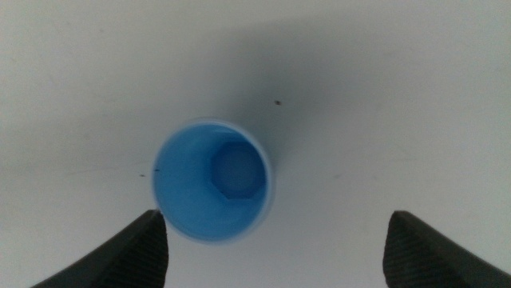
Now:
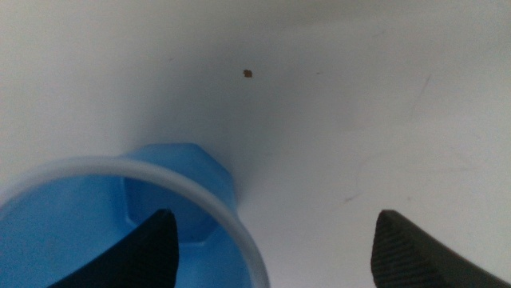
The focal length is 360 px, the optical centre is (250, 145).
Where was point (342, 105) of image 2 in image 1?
[331, 120]
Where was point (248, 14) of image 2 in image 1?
[279, 72]
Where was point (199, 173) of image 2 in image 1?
[249, 157]
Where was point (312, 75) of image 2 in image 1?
[314, 104]
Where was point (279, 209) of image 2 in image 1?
[295, 181]
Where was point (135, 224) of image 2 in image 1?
[214, 186]
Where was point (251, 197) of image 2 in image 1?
[279, 173]
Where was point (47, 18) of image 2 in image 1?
[178, 76]
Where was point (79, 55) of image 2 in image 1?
[192, 94]
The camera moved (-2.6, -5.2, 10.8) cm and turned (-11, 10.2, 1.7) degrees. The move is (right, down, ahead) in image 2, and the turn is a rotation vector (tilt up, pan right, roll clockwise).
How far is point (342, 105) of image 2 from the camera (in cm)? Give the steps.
Same point in image 1: (331, 120)
Lens distortion: small
Corrected for the turn = (331, 120) rotated by (11, -10.2, -1.7) degrees = (265, 49)
Disparity in x = 265 - 342 = -77 px
Pixels from centre = 265 - 250 = 15 px
Depth = (focal length * move right - pixels from centre * move ahead) / disparity = (360 * (-2.6) - 15 * 10.8) / (-77) = (-936 - 162) / (-77) = -1098 / (-77) = 14.3 cm
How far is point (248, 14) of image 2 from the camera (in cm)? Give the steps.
Same point in image 1: (279, 72)
Lens distortion: small
Corrected for the turn = (279, 72) rotated by (11, -10.2, -1.7) degrees = (211, -4)
Disparity in x = 211 - 248 = -37 px
Pixels from centre = 211 - 250 = -39 px
Depth = (focal length * move right - pixels from centre * move ahead) / disparity = (360 * (-2.6) - (-39) * 10.8) / (-37) = (-936 - (-421.2)) / (-37) = -514.8 / (-37) = 13.9 cm
